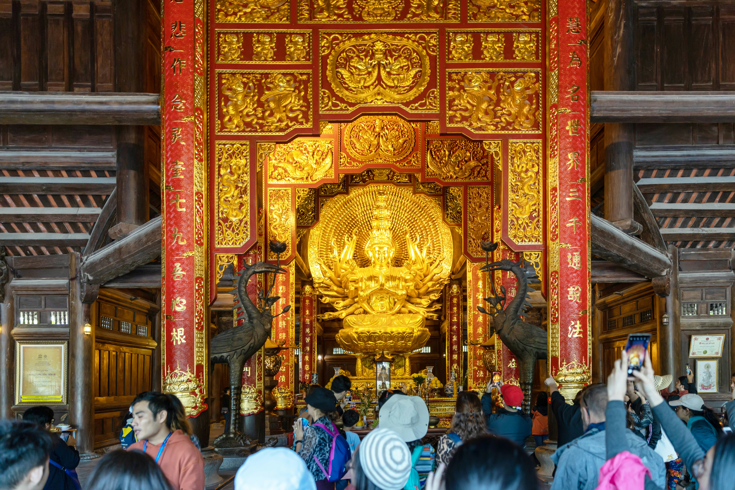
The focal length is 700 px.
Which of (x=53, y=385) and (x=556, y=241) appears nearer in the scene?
(x=556, y=241)

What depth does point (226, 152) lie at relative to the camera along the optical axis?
6.61m

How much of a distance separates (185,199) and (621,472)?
506cm

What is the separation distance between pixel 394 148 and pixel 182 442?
297 inches

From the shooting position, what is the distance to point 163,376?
6117 mm

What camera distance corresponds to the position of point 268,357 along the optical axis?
31.9ft

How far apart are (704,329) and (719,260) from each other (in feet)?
3.01

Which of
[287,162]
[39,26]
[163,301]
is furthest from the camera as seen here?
[287,162]

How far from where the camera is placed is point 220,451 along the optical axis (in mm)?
6949

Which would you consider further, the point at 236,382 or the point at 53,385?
the point at 53,385

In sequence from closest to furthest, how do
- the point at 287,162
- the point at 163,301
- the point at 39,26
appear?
the point at 163,301 < the point at 39,26 < the point at 287,162

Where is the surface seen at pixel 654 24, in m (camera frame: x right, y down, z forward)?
(3.40, -2.61, 8.29)

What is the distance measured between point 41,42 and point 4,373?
401 centimetres

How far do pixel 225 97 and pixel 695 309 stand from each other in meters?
6.21

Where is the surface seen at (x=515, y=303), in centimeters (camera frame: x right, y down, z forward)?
(141, 56, 665)

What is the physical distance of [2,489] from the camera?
192cm

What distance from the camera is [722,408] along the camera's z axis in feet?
26.9

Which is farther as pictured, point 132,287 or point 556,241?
point 132,287

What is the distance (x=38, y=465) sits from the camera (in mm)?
1979

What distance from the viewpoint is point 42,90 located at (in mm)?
8031

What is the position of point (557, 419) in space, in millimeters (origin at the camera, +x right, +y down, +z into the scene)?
(1067, 981, 3928)

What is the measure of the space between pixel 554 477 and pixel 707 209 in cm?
713

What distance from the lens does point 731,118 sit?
692 cm
